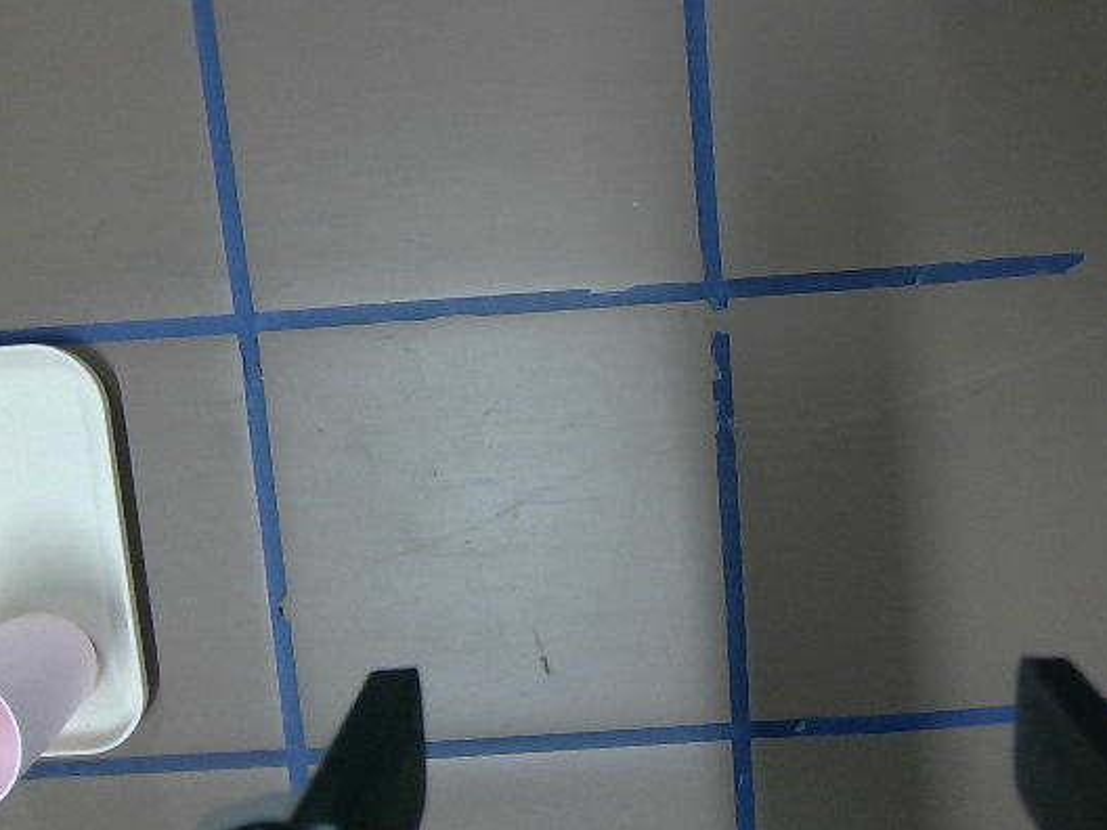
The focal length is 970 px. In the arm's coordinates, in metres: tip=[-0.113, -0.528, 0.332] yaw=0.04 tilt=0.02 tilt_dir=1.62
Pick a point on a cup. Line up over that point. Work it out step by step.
Cup: pixel (30, 671)
Spot straight below the gripper: (669, 388)
Offset right in the image ≈ -0.307 m
Offset up in the image ≈ -0.122 m
Image right, in the arm's axes = (cos(yaw), sin(yaw)) = (cos(0.04), sin(0.04)) = (0.999, 0.040)
Image up, in the arm's axes = (-sin(yaw), cos(yaw)) = (-0.040, 0.999)
Move = offset right · image right + offset up · image up = -0.307 · (0.999, 0.040) + (-0.122) · (-0.040, 0.999) = (-0.302, -0.134) m
Goal = tip + move = (-0.113, -0.528) + (-0.302, -0.134) = (-0.415, -0.662) m
Length of the move = √((-0.302)² + (-0.134)²) = 0.330 m
Lined up before the move (within 0.02 m)? 0.330 ≥ 0.02, so no
